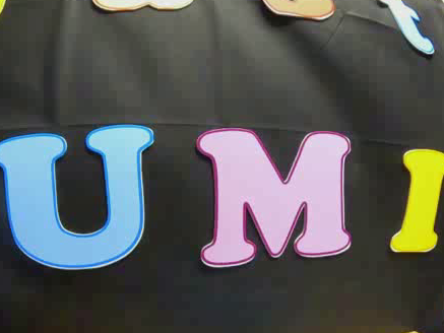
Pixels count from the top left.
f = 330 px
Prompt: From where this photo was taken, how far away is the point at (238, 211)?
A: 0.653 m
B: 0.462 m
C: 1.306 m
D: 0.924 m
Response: A

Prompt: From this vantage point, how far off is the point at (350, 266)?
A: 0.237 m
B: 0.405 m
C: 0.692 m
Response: C

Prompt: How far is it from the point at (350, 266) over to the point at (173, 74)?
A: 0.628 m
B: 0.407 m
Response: A

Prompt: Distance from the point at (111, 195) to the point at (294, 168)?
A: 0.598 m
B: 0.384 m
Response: B

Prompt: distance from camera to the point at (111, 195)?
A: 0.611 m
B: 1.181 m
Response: A

